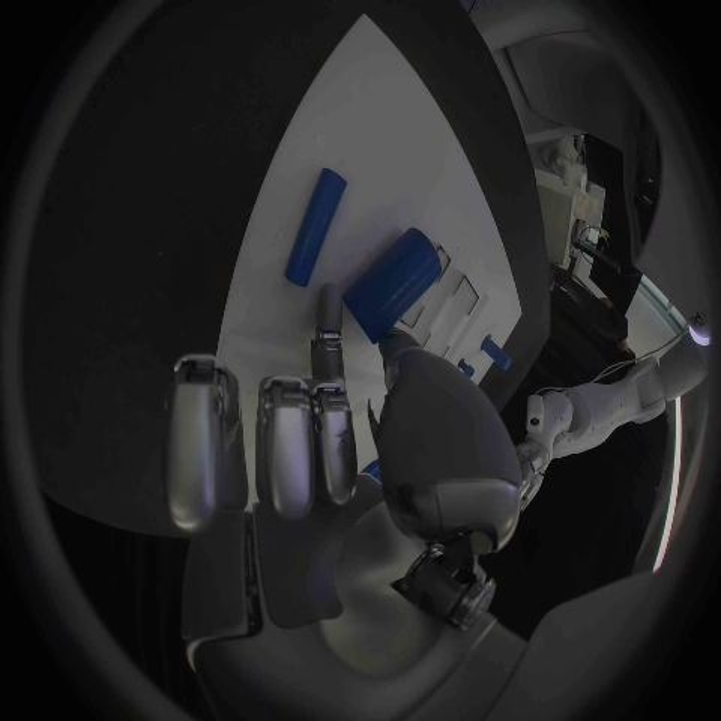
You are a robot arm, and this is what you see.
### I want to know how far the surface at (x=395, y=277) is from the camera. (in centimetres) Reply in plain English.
The surface at (x=395, y=277) sits about 10.8 centimeters away.

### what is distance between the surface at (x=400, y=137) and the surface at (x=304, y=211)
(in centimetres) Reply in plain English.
About 7.2 centimeters apart.

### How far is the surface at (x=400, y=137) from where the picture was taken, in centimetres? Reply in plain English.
Depth: 9.4 centimeters.

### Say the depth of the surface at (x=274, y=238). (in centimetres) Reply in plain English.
Depth: 9.7 centimeters.

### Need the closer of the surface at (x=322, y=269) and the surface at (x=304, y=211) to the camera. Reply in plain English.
The nearer one is the surface at (x=304, y=211).

